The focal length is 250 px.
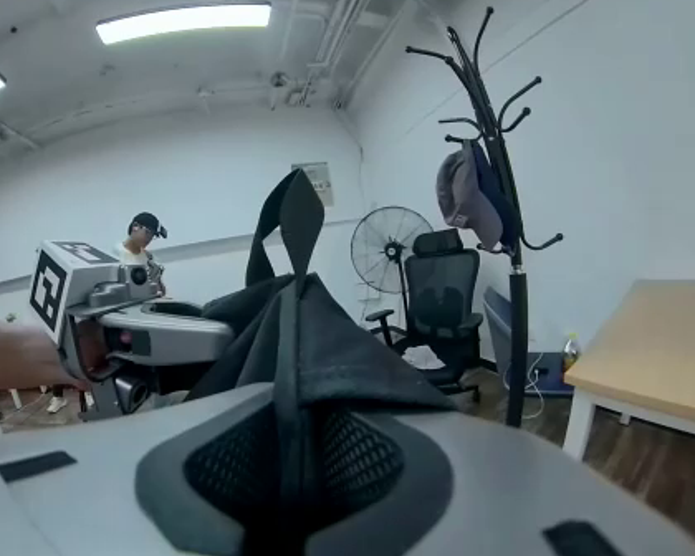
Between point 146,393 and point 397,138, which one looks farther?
point 397,138

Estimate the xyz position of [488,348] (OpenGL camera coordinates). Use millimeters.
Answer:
(1153, -570, -1920)

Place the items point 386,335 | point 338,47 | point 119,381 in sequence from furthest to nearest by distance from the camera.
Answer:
point 338,47 > point 386,335 > point 119,381

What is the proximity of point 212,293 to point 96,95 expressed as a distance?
101.52 inches

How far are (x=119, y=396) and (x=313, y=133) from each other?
3239 millimetres

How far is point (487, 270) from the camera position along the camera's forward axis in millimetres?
1762

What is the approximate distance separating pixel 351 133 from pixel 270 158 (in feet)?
3.74

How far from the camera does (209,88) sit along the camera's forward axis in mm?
1938

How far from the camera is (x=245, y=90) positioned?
2.15 metres

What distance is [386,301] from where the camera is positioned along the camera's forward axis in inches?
117.48

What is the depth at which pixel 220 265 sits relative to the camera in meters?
2.46

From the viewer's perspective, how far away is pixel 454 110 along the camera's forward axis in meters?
1.66

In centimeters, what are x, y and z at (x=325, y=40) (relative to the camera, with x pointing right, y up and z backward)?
(-12.5, 223.3, -178.6)

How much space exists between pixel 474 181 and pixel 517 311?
38.7 centimetres

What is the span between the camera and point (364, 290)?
3.08m

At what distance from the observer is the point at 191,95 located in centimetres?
196.0

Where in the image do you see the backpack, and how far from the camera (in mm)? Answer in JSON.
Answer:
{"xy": [315, 340], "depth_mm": 104}

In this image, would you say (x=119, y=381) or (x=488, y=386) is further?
(x=488, y=386)
